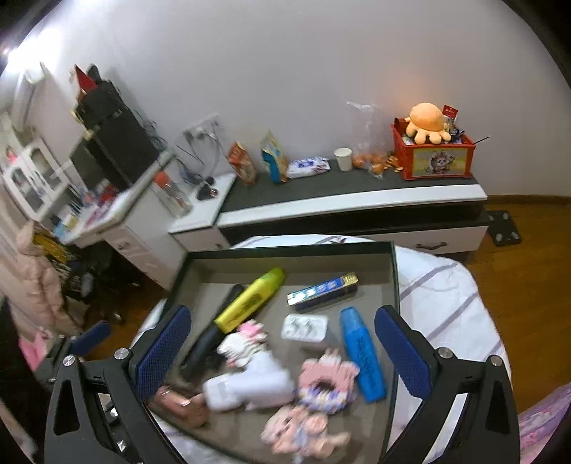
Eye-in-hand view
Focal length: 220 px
**Question:** the camera and the red plastic toy crate at (434, 159) more than 500 millimetres apart? (yes/no)
**Answer:** yes

**Question:** What distance is the low black-and-white TV cabinet at (352, 200) from the camera at (mm)?
**Answer:** 785 millimetres

**Question:** Can you measure pixel (461, 278) to the red plastic toy crate at (434, 159) (mm)?
**Answer:** 679 millimetres

**Question:** need distance the low black-and-white TV cabinet at (352, 200) to the orange plush octopus at (428, 123)
Give it in mm.
**Answer:** 440 millimetres

**Question:** If you measured straight from pixel (348, 318) to pixel (115, 166) with a ruler, what would you get (mm)?
**Answer:** 1134 millimetres

